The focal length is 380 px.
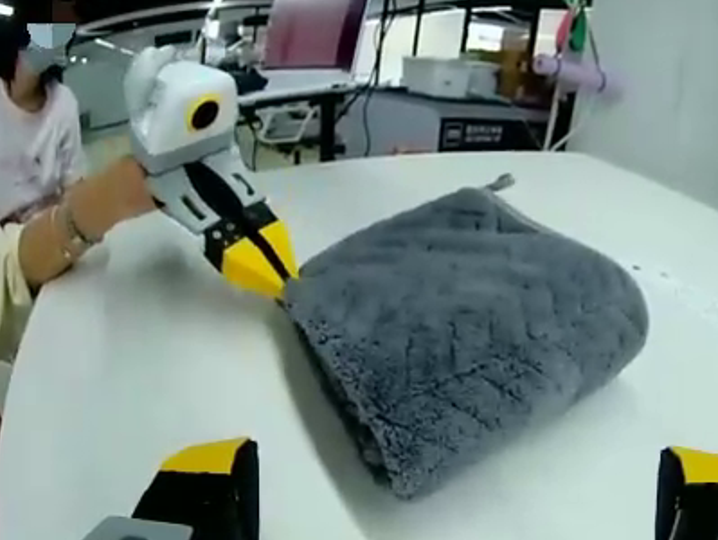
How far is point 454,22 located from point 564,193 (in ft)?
15.022

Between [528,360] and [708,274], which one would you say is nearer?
[528,360]

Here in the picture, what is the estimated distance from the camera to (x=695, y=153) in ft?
5.266

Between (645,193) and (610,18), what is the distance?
218.4 cm

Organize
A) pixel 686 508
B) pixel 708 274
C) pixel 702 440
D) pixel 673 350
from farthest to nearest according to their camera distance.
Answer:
1. pixel 708 274
2. pixel 673 350
3. pixel 702 440
4. pixel 686 508

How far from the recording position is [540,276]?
177 millimetres

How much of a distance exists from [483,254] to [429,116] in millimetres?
2119

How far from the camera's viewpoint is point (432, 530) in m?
0.134

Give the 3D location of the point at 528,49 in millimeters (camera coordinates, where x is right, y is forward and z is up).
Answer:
(1579, 3122, 2280)

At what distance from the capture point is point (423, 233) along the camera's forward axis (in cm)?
23.7

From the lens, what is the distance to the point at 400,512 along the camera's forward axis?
14.3cm

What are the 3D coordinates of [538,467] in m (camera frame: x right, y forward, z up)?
(0.084, 0.155, -0.099)

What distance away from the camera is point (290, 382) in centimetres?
21.5

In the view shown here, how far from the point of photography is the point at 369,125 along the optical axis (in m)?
2.711

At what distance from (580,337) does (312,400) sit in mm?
145

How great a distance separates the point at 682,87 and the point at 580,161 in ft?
5.934

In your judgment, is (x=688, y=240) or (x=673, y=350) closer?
(x=673, y=350)

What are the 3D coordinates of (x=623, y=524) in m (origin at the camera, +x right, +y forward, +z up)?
(0.114, 0.116, -0.122)

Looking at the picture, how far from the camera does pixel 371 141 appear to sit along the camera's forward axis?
2.728 m

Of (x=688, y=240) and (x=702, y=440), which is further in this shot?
(x=688, y=240)

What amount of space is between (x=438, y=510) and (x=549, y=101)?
2879mm

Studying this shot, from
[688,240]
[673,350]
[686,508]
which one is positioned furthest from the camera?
[688,240]

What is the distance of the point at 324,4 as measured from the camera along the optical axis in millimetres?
655
